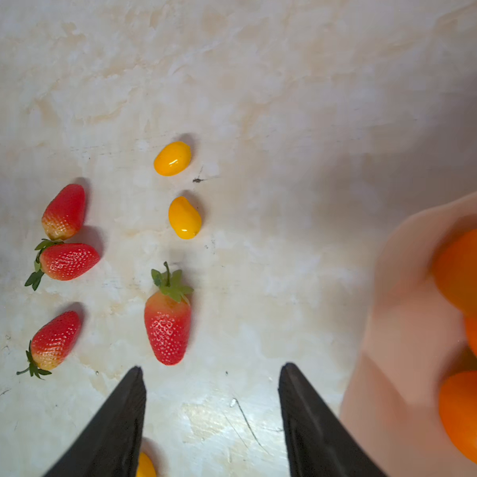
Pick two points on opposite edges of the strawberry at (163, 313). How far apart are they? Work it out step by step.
Real size ≈ 3.9 cm
Edge pixels: (144, 312), (190, 315)
Apparent size = √((190 - 144)² + (315 - 312)²) = 46 px
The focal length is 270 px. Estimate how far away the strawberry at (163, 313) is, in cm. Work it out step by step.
Distance from the camera = focal length × real size / apparent size = 270 × 3.9 / 46 = 22.9 cm
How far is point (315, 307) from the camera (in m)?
0.205
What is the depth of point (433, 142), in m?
0.190
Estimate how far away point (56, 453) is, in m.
0.280
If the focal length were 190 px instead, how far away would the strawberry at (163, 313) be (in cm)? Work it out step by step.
Distance from the camera = focal length × real size / apparent size = 190 × 3.9 / 46 = 16.1 cm
